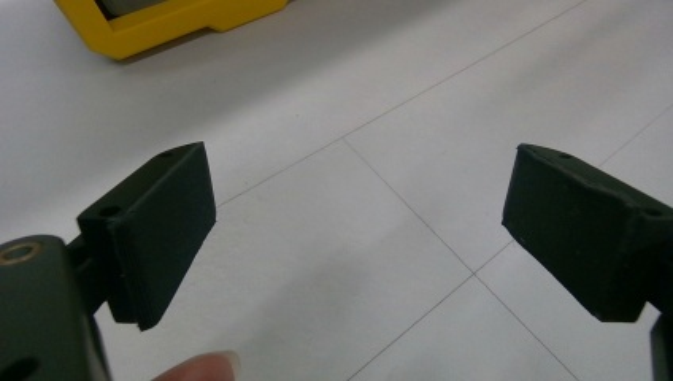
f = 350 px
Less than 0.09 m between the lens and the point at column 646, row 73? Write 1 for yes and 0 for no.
0
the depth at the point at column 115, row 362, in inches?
4.9
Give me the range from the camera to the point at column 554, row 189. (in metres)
0.078
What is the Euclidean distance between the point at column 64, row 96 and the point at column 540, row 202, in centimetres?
25.2
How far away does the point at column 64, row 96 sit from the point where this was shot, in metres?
0.205
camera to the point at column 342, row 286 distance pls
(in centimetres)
14.1
